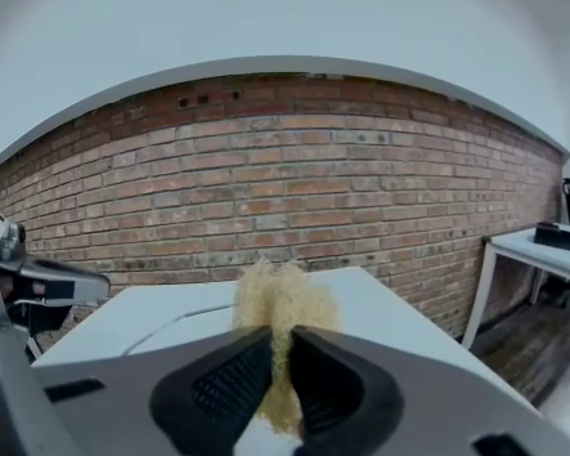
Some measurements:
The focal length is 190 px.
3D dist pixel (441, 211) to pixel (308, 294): 94.5 centimeters
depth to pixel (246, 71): 53.1 centimeters
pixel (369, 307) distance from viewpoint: 40.0 centimeters
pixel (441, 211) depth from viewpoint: 74.2 centimeters
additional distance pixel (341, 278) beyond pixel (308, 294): 43.8 centimeters
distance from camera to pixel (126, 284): 66.3 centimeters
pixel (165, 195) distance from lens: 62.9 centimeters
